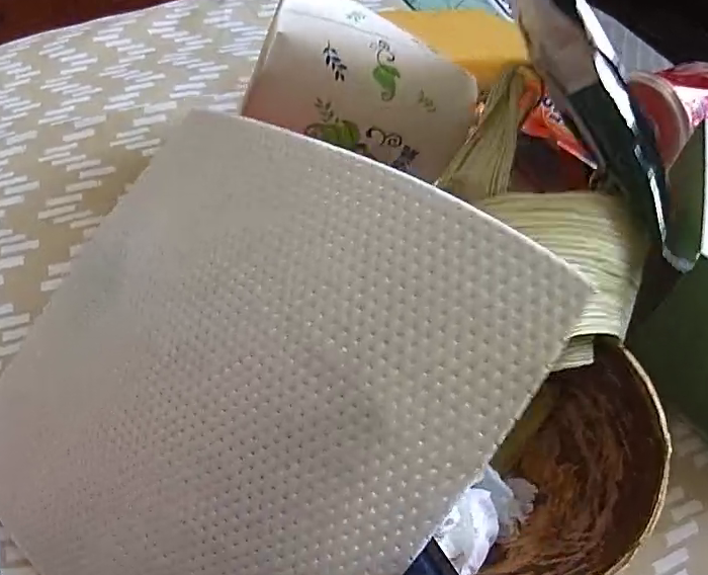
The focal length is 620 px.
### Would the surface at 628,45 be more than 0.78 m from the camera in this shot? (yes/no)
No.

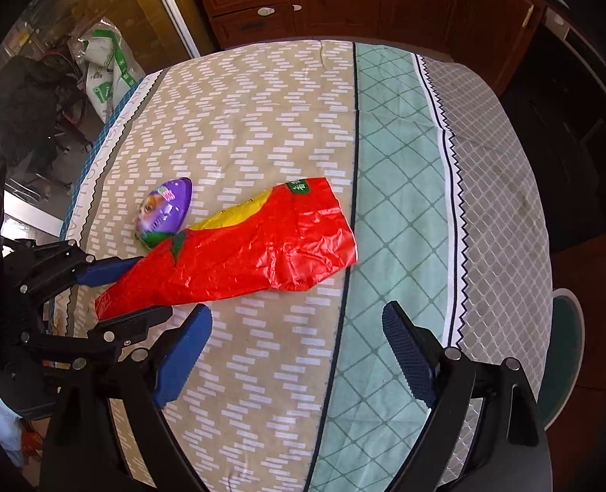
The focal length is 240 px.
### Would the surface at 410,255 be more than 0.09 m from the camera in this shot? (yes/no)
Yes.

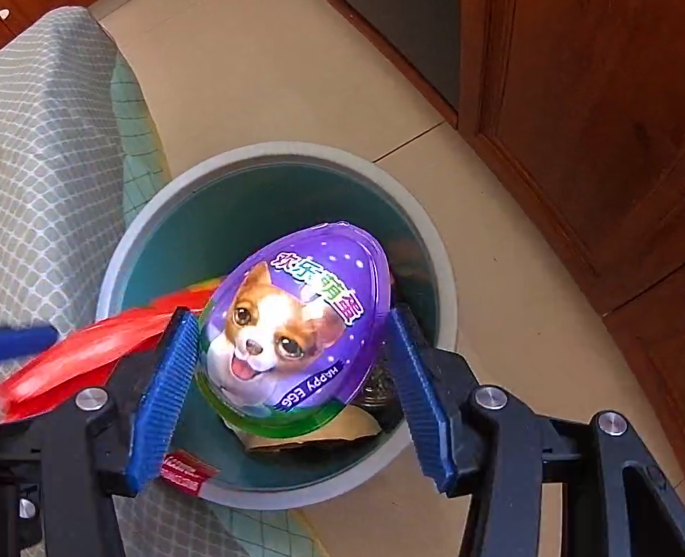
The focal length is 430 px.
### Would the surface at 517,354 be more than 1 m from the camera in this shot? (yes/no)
No.

